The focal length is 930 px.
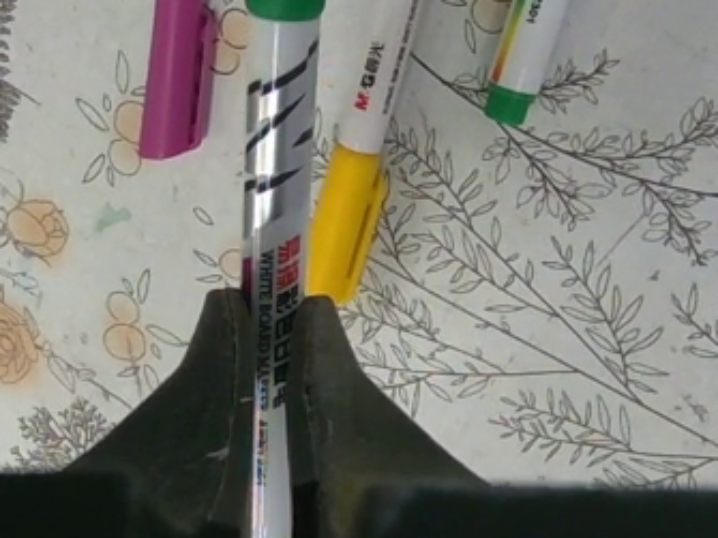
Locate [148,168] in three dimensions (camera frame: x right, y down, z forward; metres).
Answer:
(-0.053, -0.025, 0.229)

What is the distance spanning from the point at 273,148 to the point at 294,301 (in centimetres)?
2.2

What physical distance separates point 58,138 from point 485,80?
0.360 feet

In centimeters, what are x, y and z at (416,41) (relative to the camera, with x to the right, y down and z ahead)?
(1.2, -5.0, 20.2)

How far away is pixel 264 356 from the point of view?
11.1 cm

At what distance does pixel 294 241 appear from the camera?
0.14m

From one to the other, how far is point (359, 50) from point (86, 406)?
5.04 inches

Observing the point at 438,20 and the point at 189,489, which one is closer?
the point at 189,489

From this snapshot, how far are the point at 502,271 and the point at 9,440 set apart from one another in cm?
15.5

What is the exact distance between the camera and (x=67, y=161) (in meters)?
0.23

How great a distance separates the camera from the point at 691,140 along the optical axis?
19.6 centimetres

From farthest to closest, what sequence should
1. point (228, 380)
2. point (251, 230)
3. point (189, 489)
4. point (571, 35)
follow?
1. point (571, 35)
2. point (251, 230)
3. point (228, 380)
4. point (189, 489)

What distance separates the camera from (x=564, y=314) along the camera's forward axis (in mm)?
215

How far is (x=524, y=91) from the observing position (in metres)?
0.19

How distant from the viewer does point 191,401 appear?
9.6 cm

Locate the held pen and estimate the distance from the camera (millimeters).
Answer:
(277, 166), 129 millimeters

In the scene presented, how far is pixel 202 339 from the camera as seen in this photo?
11.7 centimetres

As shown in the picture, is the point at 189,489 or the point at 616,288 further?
the point at 616,288
